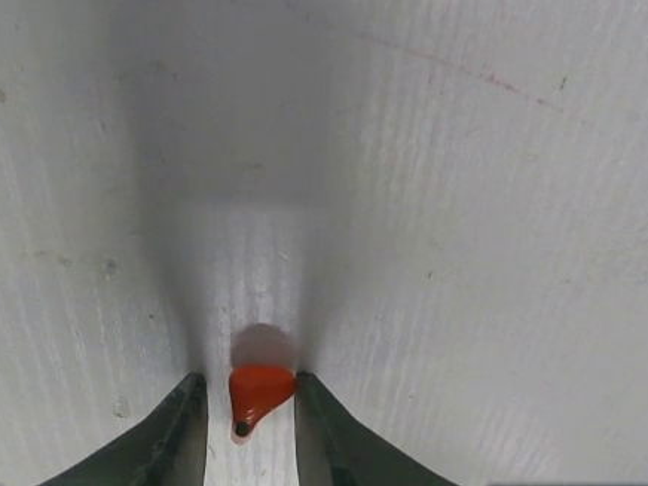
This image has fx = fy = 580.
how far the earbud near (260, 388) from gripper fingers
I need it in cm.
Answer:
0.5 centimetres
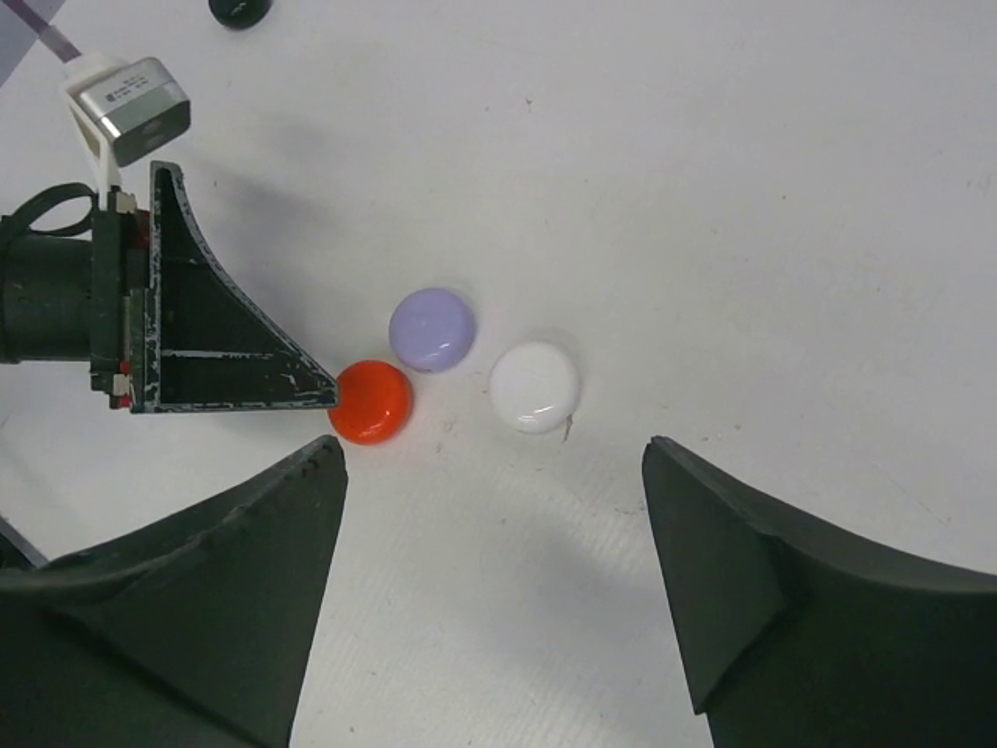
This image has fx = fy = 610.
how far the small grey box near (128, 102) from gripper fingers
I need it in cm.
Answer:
23.6 centimetres
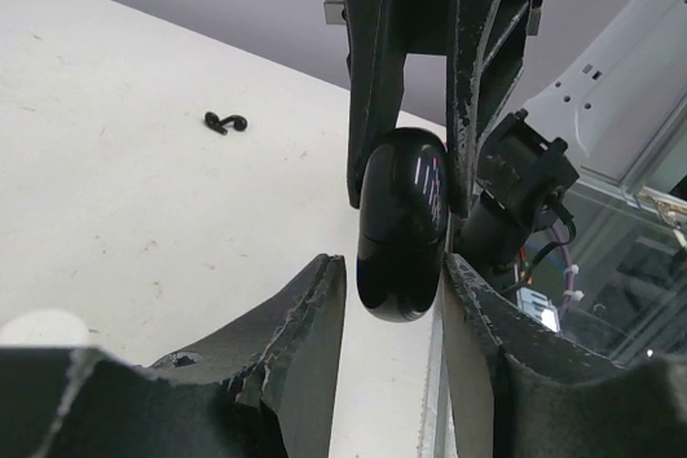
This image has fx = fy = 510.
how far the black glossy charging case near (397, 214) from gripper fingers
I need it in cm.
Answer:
3.6 centimetres
